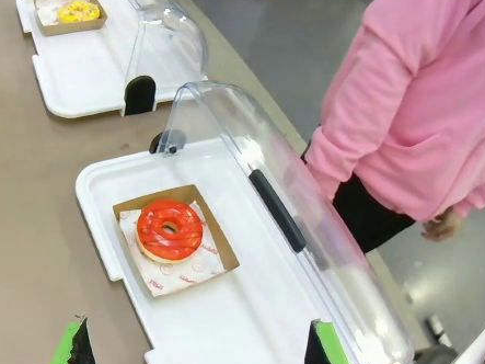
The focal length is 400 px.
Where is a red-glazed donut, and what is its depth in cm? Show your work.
Location: (170, 228)
Endpoints: (137, 231), (201, 231)
Size in pixels = 201 - 137 = 64 px
Actual size ≈ 8.6 cm
Distance = focal length × actual size / size in pixels = 400 × 8.6 / 64 = 53.8 cm
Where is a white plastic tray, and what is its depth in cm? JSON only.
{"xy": [228, 338], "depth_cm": 49.5}
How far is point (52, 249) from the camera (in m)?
0.508
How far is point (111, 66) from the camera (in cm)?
71.6
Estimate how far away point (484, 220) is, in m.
2.257
